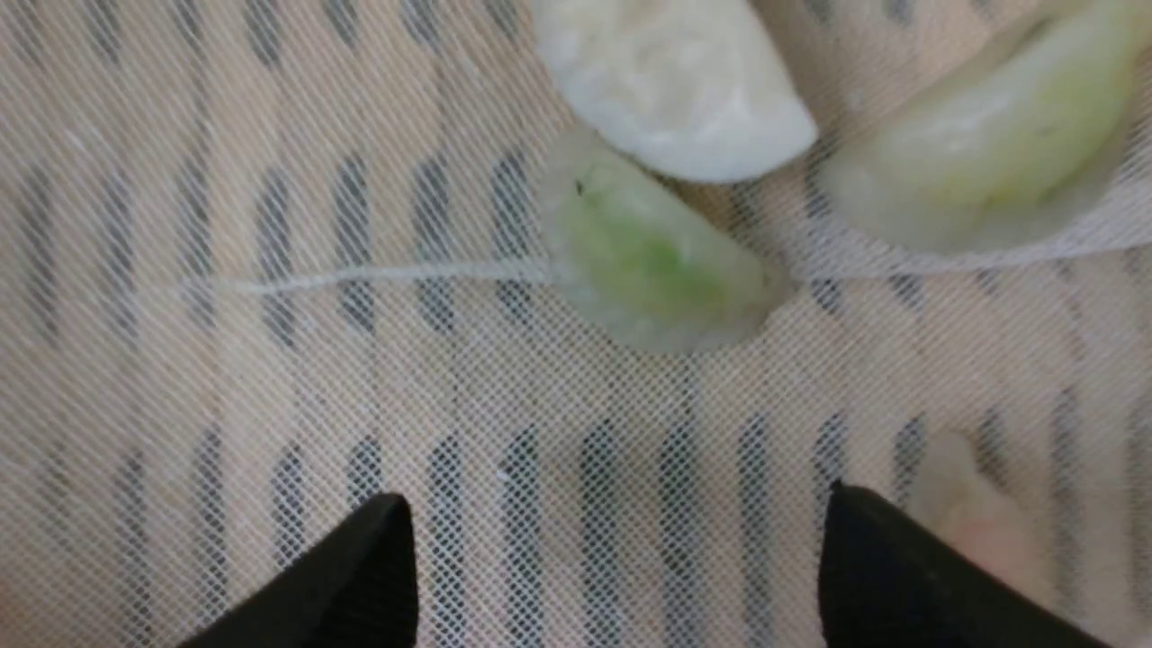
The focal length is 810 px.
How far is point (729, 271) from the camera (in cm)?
12.4
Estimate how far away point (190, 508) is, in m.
0.13
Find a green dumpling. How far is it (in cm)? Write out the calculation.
Pixel: (652, 261)
Edge pixels: (539, 189), (746, 339)
Size in the image = sqrt((746 - 539)**2 + (339 - 189)**2) = 256 px
True size ~ 4.1 cm
Depth = focal length * true size / size in the image = 810 * 4.1 / 256 = 13.0 cm
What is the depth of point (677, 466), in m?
0.14
